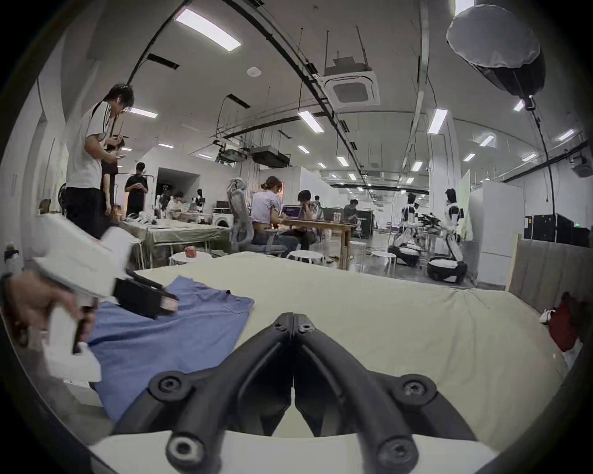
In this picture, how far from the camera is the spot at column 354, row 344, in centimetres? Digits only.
38.6
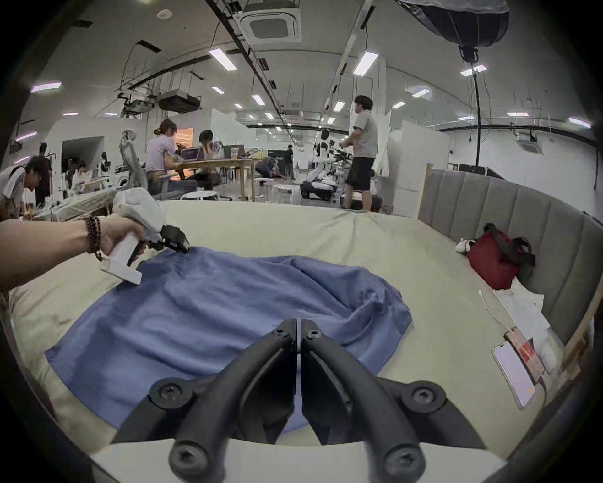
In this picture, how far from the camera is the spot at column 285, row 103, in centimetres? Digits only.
584.5
